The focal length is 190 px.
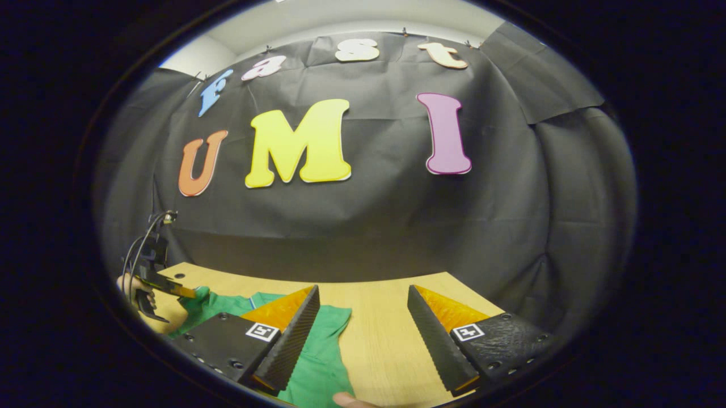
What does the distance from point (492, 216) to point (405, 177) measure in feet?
1.065

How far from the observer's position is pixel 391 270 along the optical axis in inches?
21.19

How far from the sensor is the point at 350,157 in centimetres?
49.3

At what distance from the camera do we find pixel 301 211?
490mm

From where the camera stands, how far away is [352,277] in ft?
1.758

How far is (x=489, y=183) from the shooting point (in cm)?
48.0

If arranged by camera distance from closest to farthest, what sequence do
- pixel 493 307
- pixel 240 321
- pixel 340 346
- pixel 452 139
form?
pixel 240 321
pixel 340 346
pixel 493 307
pixel 452 139

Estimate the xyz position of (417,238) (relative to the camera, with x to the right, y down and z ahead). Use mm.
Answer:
(157, 96, 515)

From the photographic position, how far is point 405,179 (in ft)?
1.584

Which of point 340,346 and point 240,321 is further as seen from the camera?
point 340,346

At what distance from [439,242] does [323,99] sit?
657 millimetres

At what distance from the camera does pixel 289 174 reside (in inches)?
19.44

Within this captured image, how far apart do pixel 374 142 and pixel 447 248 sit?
42.9 cm

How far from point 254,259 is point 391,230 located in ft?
1.475

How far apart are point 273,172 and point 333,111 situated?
291 millimetres

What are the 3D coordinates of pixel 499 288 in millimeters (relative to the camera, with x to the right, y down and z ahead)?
(501, 333, 477)

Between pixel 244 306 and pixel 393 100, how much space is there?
2.674 ft

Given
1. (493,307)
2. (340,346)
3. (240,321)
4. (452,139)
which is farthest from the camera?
(452,139)

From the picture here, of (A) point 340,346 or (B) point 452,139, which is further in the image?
(B) point 452,139

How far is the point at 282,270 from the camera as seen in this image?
0.514m

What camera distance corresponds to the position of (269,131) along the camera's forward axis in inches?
19.77

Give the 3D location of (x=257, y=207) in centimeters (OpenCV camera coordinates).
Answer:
(-32.3, -0.6, 48.7)

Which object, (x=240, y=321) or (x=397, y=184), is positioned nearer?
(x=240, y=321)
